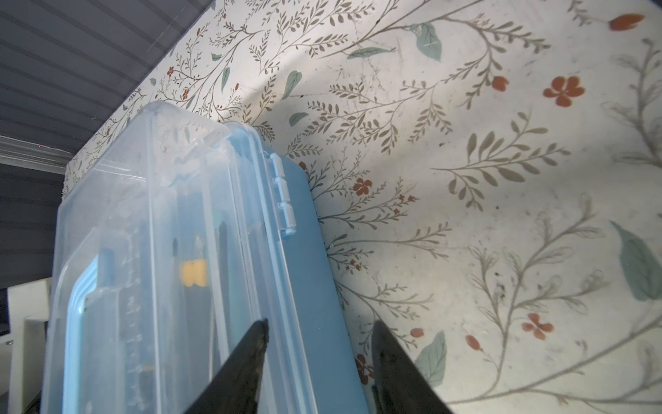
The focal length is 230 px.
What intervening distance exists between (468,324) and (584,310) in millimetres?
53

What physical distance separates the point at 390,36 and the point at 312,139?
102mm

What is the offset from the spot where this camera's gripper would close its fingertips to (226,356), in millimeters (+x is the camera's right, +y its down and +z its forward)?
(-55, 38, 47)

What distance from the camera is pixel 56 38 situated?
1.284 ft

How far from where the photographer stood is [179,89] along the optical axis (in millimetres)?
363

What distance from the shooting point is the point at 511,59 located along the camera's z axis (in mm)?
147

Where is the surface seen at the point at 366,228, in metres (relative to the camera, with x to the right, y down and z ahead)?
(0.037, 0.019, 0.181)

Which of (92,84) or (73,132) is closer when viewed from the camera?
(92,84)

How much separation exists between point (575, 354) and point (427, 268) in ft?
0.246

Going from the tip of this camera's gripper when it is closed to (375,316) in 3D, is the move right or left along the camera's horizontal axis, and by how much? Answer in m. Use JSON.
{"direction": "right", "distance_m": 0.042}

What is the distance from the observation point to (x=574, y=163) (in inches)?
4.97

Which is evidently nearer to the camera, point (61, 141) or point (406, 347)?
point (406, 347)

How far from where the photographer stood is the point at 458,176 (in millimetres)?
154

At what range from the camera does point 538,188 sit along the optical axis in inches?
5.21

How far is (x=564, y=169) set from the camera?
128 millimetres

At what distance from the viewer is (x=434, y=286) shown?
0.152 metres

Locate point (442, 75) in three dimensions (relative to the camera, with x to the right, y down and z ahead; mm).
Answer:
(90, -86, 167)

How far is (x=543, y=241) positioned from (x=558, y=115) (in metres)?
0.068

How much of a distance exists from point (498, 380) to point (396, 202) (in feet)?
0.365

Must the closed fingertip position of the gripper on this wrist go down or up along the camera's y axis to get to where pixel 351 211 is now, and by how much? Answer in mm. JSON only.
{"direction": "up", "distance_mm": 43}

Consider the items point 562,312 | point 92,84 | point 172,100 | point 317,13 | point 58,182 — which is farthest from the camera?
point 58,182

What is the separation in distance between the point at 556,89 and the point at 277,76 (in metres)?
0.231

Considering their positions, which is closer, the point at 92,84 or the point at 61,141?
the point at 92,84

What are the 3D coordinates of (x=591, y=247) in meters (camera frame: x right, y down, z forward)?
(0.140, 0.022, 0.119)

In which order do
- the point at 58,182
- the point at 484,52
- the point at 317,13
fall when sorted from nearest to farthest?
the point at 484,52, the point at 317,13, the point at 58,182

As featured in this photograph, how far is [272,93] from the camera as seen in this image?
256mm

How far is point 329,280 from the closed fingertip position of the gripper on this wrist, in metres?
0.086
